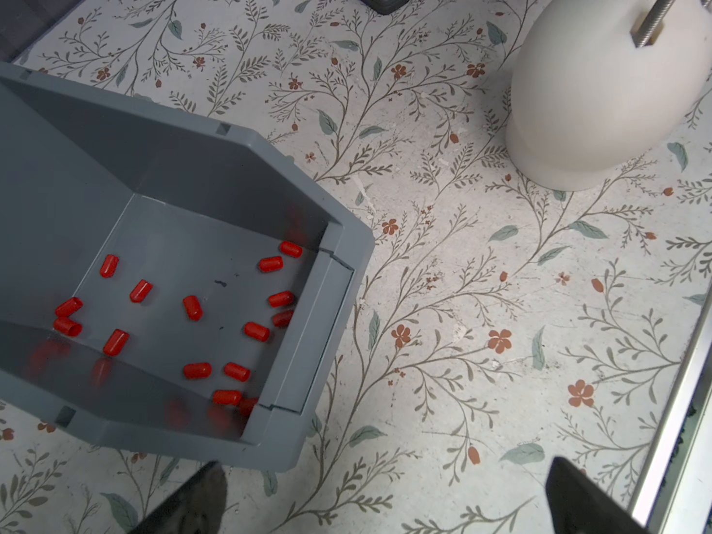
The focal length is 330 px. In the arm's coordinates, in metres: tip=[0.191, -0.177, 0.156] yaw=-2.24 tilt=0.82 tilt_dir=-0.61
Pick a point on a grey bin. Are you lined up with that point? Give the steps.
Grey bin: at (61, 173)
Where the gripper would land if lowered straight down: (393, 443)
Offset right in the picture ≈ -0.231 m
Offset up in the picture ≈ 0.170 m
Picture right, in the arm's axes = (cos(yaw), sin(yaw)) = (cos(-2.24), sin(-2.24)) = (-0.620, -0.784)
Picture up, in the arm's axes = (-sin(yaw), cos(yaw)) = (0.784, -0.620)
Move = offset right × picture right + offset up × picture up = -0.231 × (-0.620, -0.784) + 0.170 × (0.784, -0.620) = (0.277, 0.076) m
Goal = tip + move = (0.191, -0.177) + (0.277, 0.076) = (0.468, -0.101) m
Length of the move = √(0.277² + 0.076²) = 0.287 m
Lined up (within 0.02 m)? 0.287 ≥ 0.02, so no
